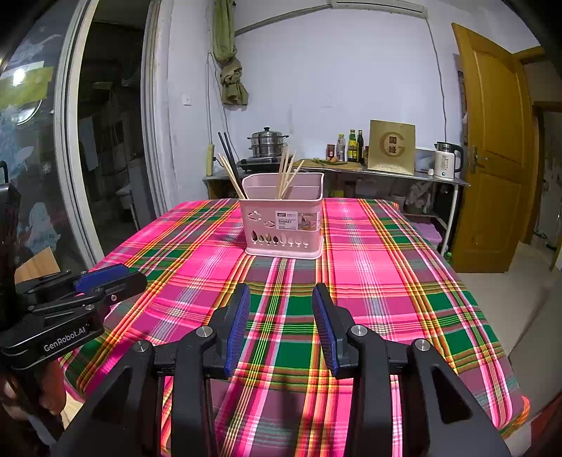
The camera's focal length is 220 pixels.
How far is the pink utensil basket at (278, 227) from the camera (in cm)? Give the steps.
Real size ≈ 14.2 cm
Edges: (242, 215), (322, 215)
Apparent size = 322 − 242 = 80 px
Depth = focal length × real size / apparent size = 220 × 14.2 / 80 = 39.0 cm
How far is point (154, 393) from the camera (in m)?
0.05
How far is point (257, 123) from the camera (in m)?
1.66
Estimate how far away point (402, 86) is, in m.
1.18
